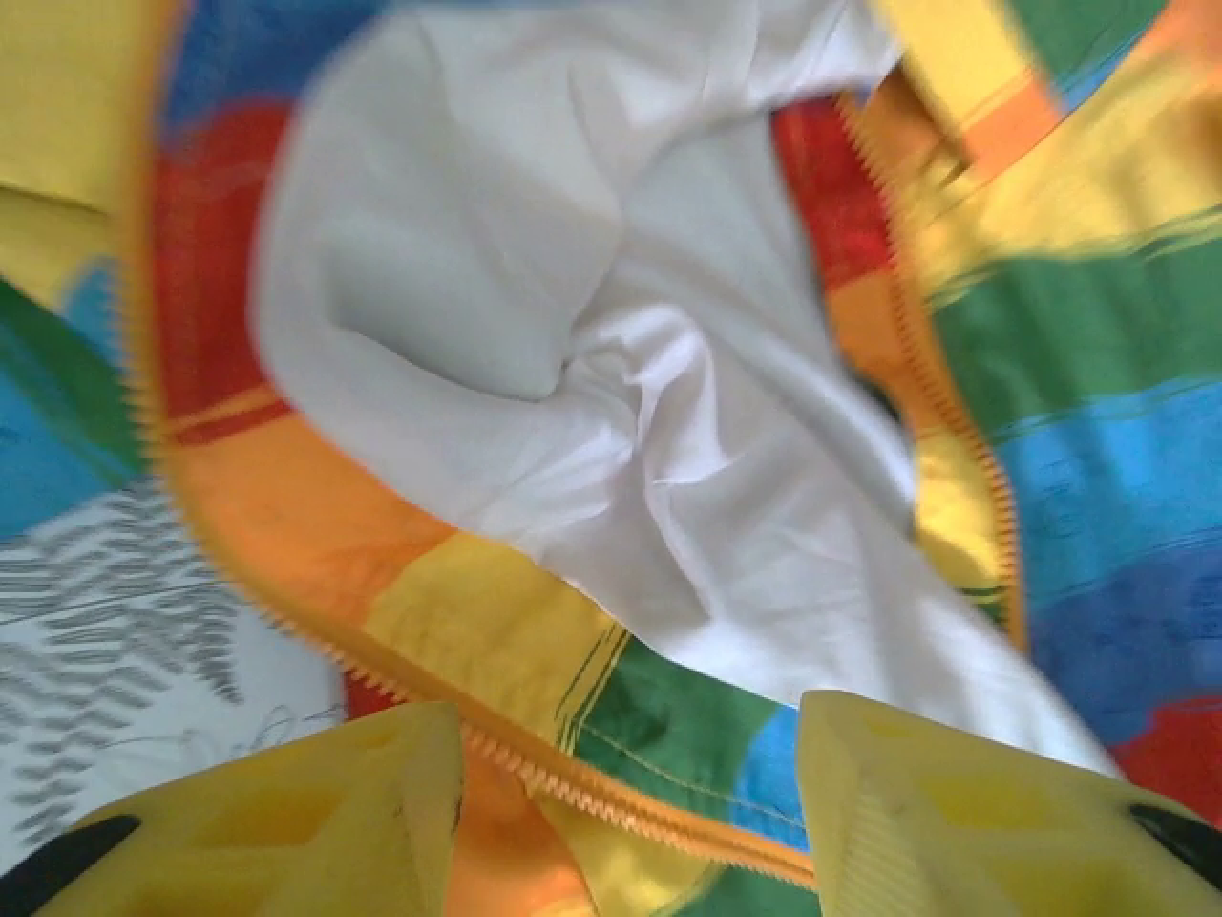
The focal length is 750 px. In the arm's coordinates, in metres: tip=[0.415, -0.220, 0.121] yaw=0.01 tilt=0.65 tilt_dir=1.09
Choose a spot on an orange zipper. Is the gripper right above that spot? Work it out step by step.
Orange zipper: at (611, 805)
Where the gripper would land: (503, 646)
Error right in the picture ≈ 0.026 m
Error up in the picture ≈ -0.039 m
Picture right, in the arm's axes = (cos(yaw), sin(yaw)) = (cos(0.01), sin(0.01)) = (1.000, 0.010)
Picture up, in the arm's axes = (-sin(yaw), cos(yaw)) = (-0.010, 1.000)
Move = error right * picture right + error up * picture up = 0.026 * (1.000, 0.010) + (-0.039) * (-0.010, 1.000) = (0.026, -0.039) m
Target = tip + move = (0.415, -0.220) + (0.026, -0.039) = (0.441, -0.259) m
Distance to move = sqrt(0.026^2 + (-0.039)^2) = 0.047 m
Lined up (within 0.02 m)? 0.047 >= 0.02, so no
